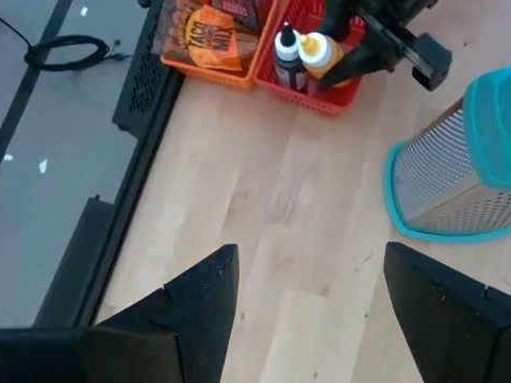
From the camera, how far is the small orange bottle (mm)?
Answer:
332 mm
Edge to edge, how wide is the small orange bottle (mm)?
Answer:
35 mm
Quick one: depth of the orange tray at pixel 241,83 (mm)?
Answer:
393 mm
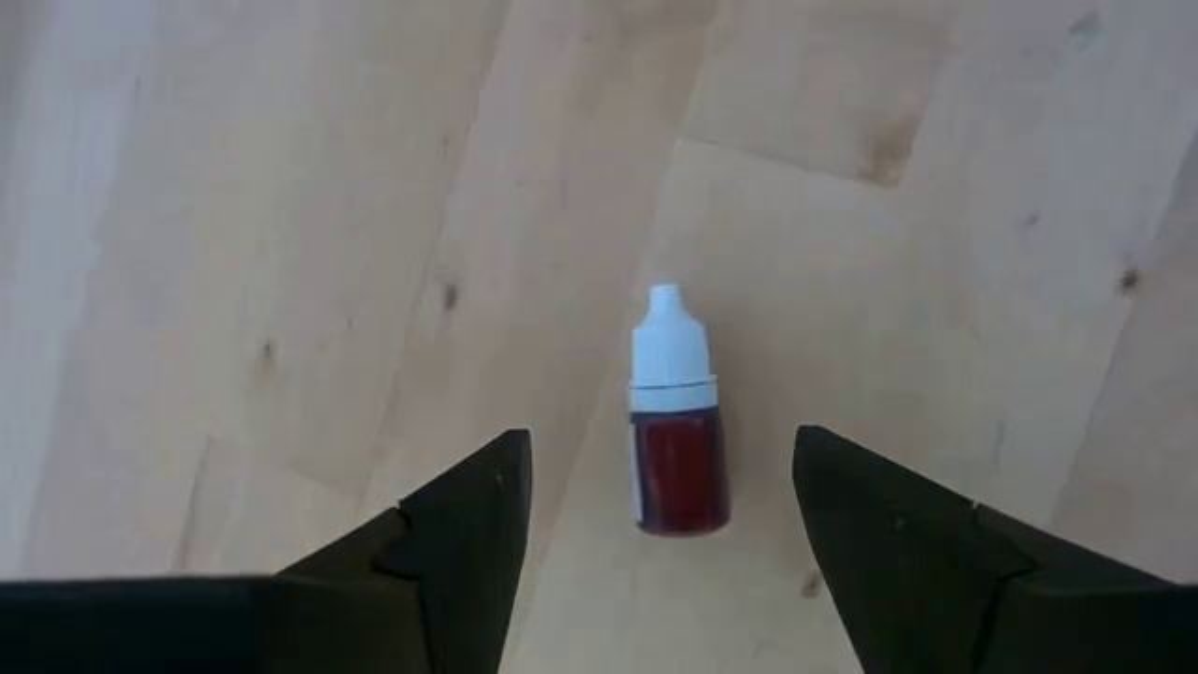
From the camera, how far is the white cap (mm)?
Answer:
114 mm
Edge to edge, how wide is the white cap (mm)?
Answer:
14 mm
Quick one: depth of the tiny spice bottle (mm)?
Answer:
112 mm
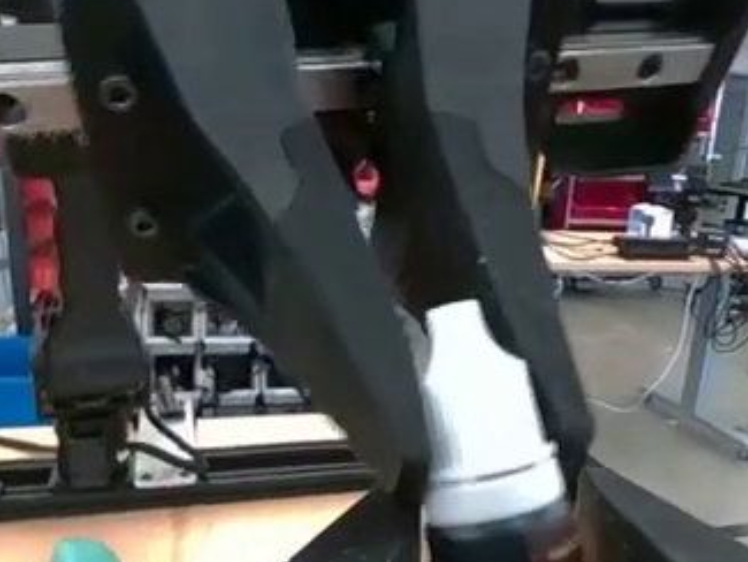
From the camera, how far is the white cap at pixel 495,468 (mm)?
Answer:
88 mm
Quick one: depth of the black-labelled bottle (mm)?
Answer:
87 mm
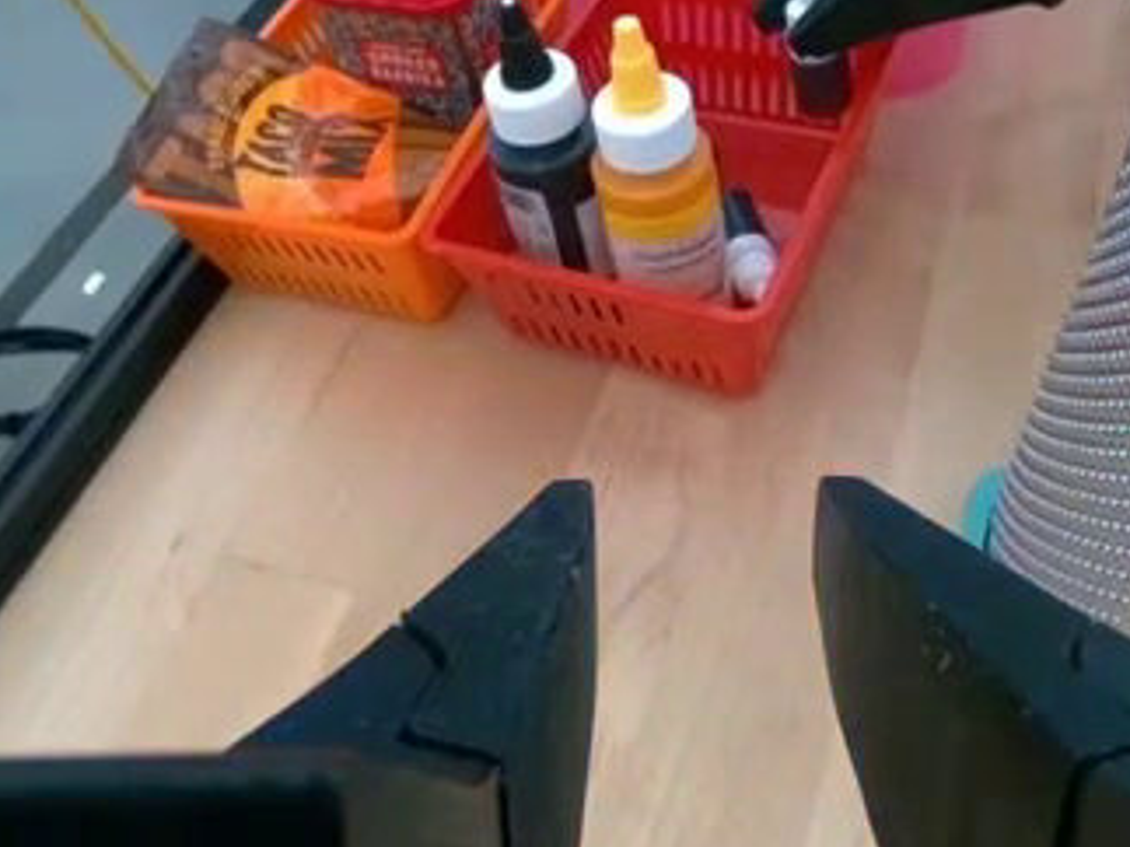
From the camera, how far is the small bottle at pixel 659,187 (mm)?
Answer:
308 mm
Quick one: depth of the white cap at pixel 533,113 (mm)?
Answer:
313 mm
